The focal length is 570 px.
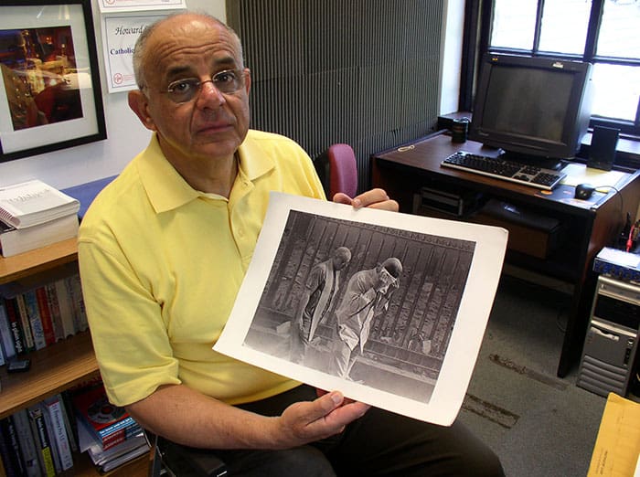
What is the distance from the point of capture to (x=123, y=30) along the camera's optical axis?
1772 mm

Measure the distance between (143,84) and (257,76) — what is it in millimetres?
1139

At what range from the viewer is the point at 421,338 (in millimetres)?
957

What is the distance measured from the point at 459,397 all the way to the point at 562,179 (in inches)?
69.3

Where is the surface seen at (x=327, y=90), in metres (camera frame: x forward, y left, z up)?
(2.52, -0.03, 0.65)

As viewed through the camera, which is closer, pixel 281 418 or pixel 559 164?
pixel 281 418

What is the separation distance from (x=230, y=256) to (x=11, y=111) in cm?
86

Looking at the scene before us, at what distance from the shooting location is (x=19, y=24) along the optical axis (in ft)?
5.01

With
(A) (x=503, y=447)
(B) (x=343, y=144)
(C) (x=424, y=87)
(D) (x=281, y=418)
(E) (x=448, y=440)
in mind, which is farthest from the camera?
(C) (x=424, y=87)

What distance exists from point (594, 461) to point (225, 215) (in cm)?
85

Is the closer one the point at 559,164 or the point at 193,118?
the point at 193,118

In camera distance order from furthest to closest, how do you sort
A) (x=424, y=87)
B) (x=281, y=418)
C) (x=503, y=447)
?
(x=424, y=87)
(x=503, y=447)
(x=281, y=418)

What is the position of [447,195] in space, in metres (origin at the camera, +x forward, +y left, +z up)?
(2.81, -0.63, 0.21)

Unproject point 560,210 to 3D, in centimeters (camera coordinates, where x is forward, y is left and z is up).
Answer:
(219, -92, 11)

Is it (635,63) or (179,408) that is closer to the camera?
(179,408)

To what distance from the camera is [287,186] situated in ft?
4.44

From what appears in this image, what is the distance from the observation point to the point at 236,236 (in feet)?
3.90

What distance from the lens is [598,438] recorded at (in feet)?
3.61

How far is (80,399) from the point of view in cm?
182

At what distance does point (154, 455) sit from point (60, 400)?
2.09 feet

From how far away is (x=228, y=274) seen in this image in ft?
3.81

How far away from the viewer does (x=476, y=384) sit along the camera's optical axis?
237 centimetres

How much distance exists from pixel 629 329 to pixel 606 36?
1497mm
